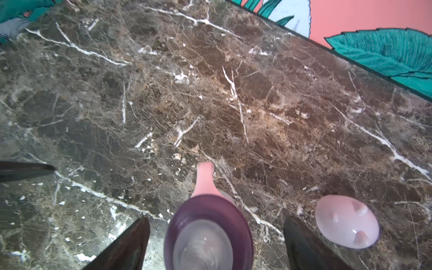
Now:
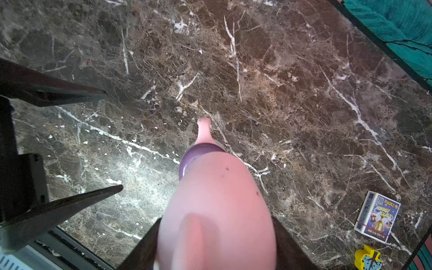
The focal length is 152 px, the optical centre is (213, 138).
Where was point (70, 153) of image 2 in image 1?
[39, 218]
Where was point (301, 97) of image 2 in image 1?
[317, 134]
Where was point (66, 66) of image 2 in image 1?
[62, 120]
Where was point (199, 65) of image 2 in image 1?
[199, 110]
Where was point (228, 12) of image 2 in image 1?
[226, 63]
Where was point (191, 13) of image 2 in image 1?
[191, 66]
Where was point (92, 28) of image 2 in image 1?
[96, 85]
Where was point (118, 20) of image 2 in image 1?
[122, 77]
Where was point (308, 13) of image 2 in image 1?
[303, 57]
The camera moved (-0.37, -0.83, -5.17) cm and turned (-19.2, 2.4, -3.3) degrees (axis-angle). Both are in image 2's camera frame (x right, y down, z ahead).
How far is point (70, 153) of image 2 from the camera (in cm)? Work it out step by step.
Same point in image 1: (39, 218)
Lens distortion: small, but non-square pixels can throw off triangulation
Estimated depth ≈ 30.8 cm
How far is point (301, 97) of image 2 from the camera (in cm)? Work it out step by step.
Same point in image 1: (317, 134)
Lens distortion: small
Corrected for the turn = (317, 134) rotated by (19.2, -2.4, 3.3) degrees = (315, 88)
Shift in x = 315 - 301 = 14 px
Pixels from centre = 315 - 213 = 102 px
Depth = (focal length · move right - pixels from centre · move ahead) / shift = (152 · (-0.37) - 102 · (-5.17)) / 14 = (-56.24 - (-527.34)) / 14 = 471.1 / 14 = 33.6 cm
